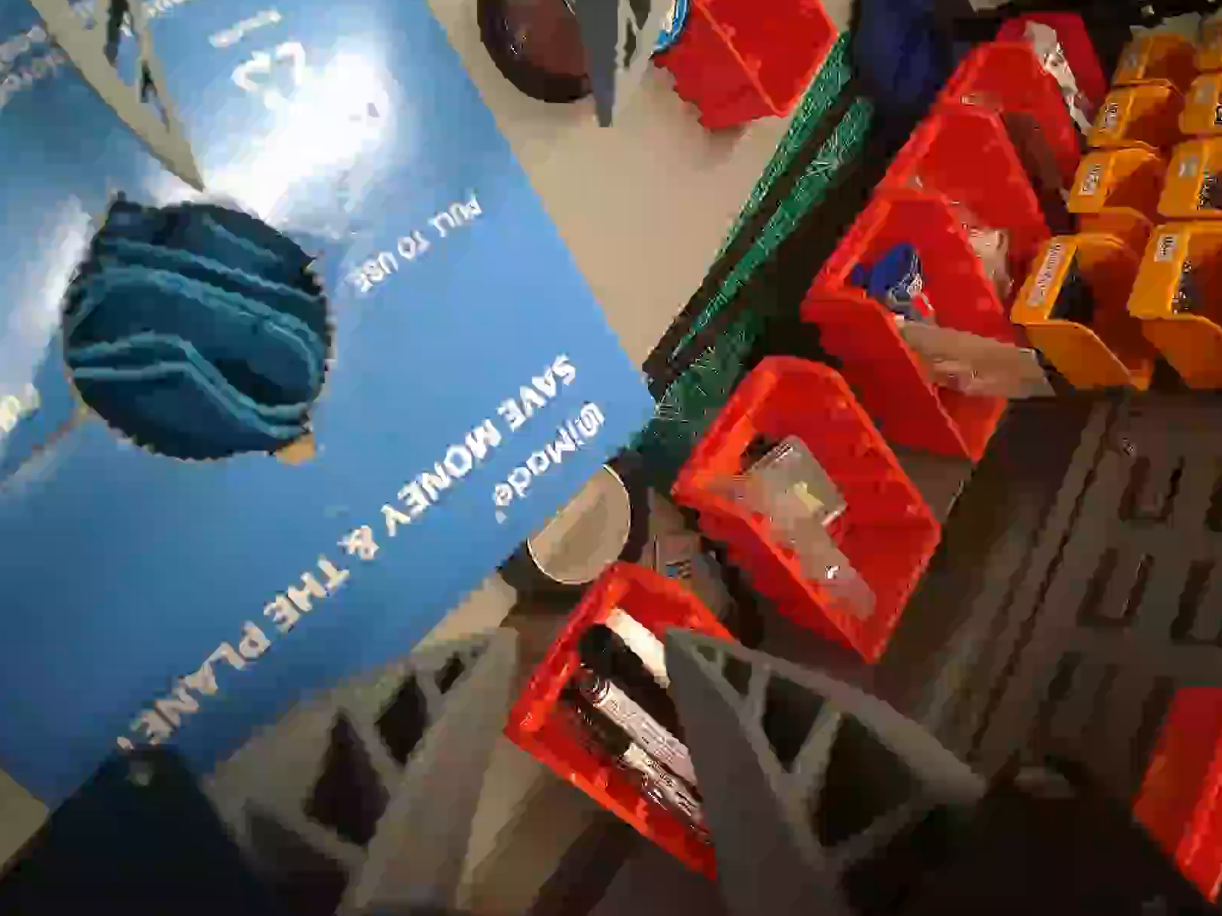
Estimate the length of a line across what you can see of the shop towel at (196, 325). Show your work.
Actual size ≈ 5.6 cm
Edge pixels: (182, 459), (210, 203)
Size in the image = sqrt((210 - 182)^2 + (459 - 203)^2) = 258 px
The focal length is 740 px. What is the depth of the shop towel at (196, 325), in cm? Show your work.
Depth = focal length * actual size / size in the image = 740 * 5.6 / 258 = 16.1 cm
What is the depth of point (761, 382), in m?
0.423
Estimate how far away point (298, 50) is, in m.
0.159
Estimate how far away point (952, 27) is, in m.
0.642
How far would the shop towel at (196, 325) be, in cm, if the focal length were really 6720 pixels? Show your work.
Depth = focal length * actual size / size in the image = 6720 * 5.6 / 258 = 145.9 cm
